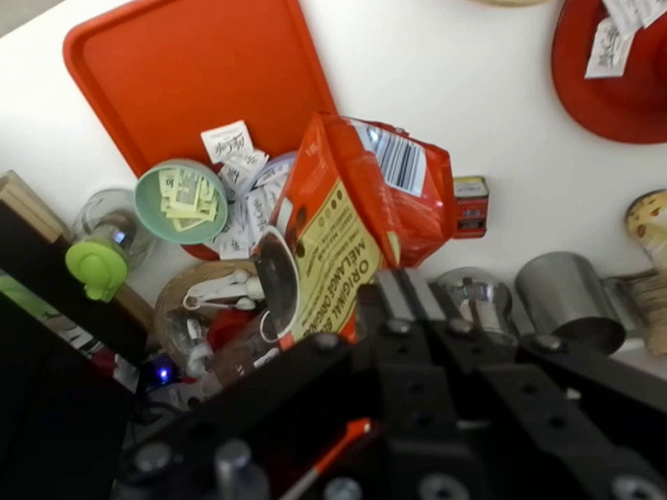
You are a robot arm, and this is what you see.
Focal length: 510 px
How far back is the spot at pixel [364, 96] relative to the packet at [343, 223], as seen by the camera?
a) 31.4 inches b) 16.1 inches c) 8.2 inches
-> b
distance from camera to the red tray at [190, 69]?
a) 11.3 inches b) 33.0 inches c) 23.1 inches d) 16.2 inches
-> c
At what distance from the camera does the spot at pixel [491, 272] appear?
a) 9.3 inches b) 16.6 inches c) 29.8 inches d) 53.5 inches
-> c
